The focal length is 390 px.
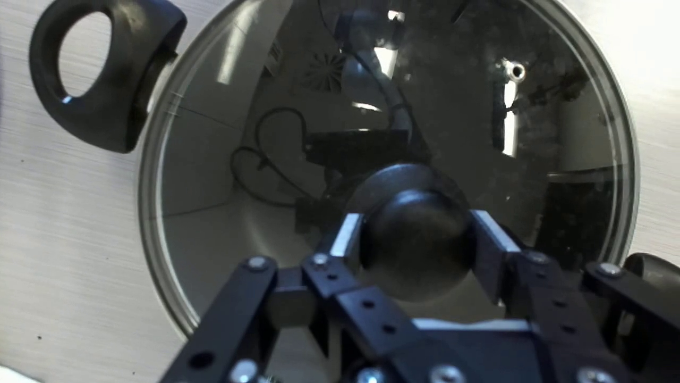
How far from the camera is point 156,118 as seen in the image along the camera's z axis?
7.62 inches

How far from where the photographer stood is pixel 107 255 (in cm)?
31.8

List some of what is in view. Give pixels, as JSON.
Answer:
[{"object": "lid", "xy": [467, 107]}]

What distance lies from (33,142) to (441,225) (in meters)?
0.319

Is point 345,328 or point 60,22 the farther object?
point 60,22

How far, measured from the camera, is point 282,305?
4.50 inches

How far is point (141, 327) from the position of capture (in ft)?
1.083

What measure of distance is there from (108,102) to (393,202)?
0.506ft

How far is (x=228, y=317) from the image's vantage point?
9.5cm

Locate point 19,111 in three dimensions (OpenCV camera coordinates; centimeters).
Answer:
(-24.6, -6.2, 29.8)

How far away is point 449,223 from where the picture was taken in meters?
0.154

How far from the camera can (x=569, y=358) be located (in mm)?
76

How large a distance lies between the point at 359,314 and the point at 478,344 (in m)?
0.028

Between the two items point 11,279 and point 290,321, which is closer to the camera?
point 290,321

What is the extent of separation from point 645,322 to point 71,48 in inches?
14.27

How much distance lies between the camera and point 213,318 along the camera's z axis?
0.095m

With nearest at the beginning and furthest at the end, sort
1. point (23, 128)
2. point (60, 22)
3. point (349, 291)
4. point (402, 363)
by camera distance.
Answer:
1. point (402, 363)
2. point (349, 291)
3. point (60, 22)
4. point (23, 128)

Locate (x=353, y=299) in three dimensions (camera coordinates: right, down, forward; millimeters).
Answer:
(3, 26, 96)
